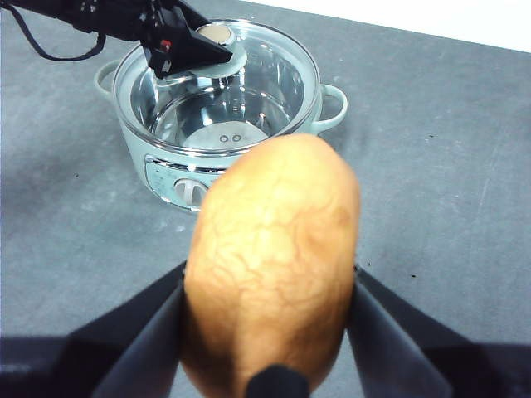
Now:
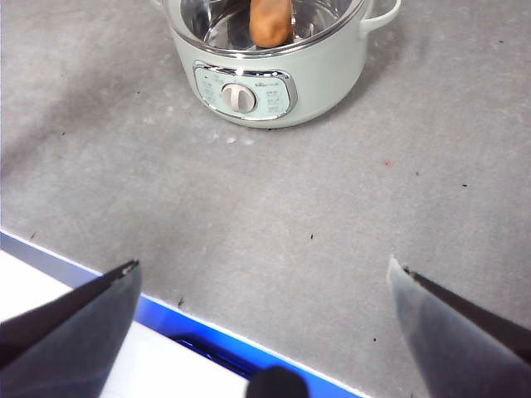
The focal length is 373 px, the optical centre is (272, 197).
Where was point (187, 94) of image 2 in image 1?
[133, 179]
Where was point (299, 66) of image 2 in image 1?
hidden
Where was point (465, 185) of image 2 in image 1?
[413, 275]
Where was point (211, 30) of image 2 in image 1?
[159, 118]
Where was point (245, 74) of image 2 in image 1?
[197, 170]
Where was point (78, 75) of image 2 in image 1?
[8, 154]
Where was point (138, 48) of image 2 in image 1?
[78, 128]
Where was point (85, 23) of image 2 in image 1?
[20, 99]
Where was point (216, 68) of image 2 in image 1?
[167, 163]
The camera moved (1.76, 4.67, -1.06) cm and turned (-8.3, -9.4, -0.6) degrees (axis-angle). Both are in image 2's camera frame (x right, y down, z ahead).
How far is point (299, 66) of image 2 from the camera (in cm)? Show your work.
In image 1: hidden, so can't triangulate
Estimated depth ≈ 39.5 cm
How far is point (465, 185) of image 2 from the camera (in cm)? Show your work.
In image 1: (413, 275)
Lens distortion: small
Without the rotation = (413, 275) rotated by (8.3, 9.4, 0.6) degrees = (484, 226)
Disparity in y = 226 - 185 = 41 px
Pixels from centre = 226 - 197 = 29 px
Depth = (focal length × move down - pixels from centre × move ahead) / disparity = (373 × 4.67 - 29 × (-1.06)) / 41 = (1741.91 - (-30.74)) / 41 = 1772.65 / 41 = 43.2 cm
